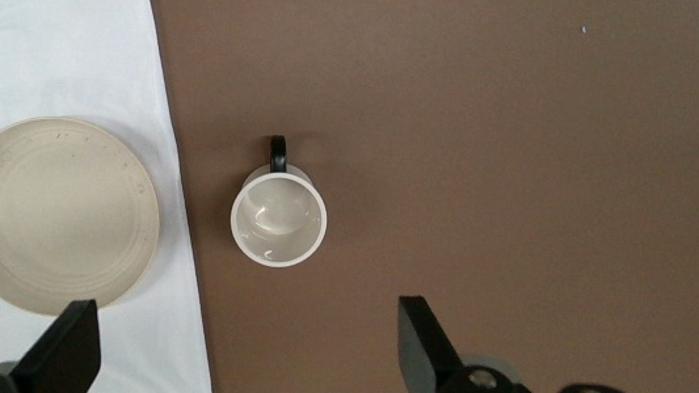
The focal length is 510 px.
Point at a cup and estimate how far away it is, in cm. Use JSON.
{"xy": [277, 218], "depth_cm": 58.6}
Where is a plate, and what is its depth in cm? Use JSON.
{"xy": [57, 215], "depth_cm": 57.8}
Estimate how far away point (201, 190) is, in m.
0.58
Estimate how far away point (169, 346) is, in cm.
59.9
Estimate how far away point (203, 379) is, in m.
0.60
